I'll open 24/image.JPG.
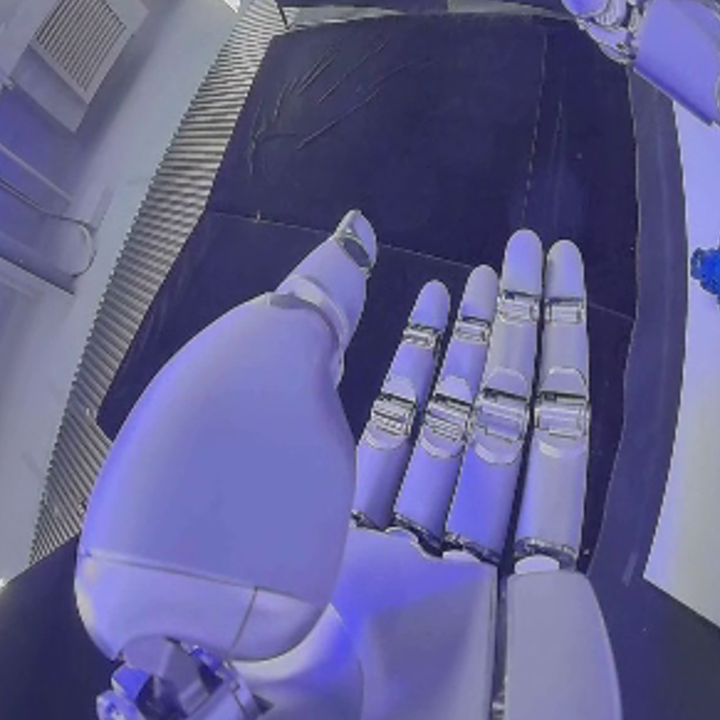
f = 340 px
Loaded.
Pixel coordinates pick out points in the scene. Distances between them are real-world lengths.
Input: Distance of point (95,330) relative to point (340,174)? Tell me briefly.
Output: Around 49.6 in, point to point.
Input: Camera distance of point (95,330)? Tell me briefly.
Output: That's 48.9 in.
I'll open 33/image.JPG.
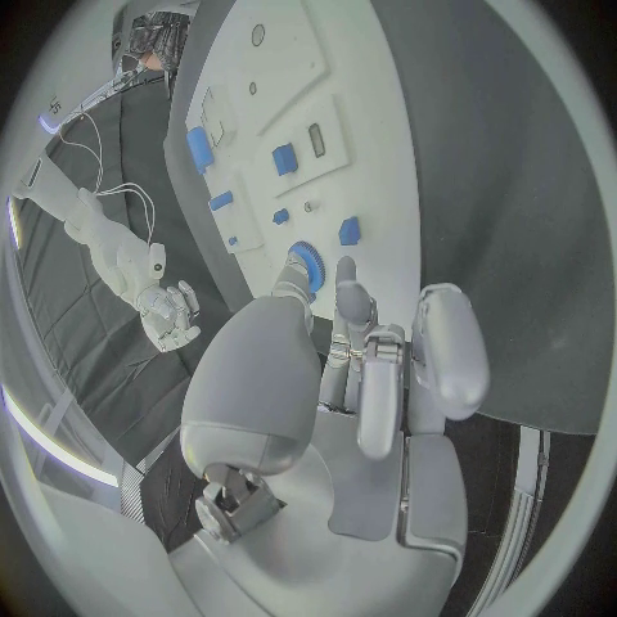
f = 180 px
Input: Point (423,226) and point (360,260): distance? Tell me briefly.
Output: approx 2.8 in
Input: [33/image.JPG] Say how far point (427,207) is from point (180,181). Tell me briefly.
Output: Looks like 26.4 in.
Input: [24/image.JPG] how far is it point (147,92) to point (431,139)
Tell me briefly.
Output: Roughly 63.3 in.
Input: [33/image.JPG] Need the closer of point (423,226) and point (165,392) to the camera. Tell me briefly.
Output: Point (423,226) is closest.
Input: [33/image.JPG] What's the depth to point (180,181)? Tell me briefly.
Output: Close to 16.7 in.
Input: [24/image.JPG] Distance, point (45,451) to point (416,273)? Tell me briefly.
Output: Somewhere around 70.6 in.
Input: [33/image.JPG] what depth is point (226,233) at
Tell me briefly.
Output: About 13.1 in from the camera.
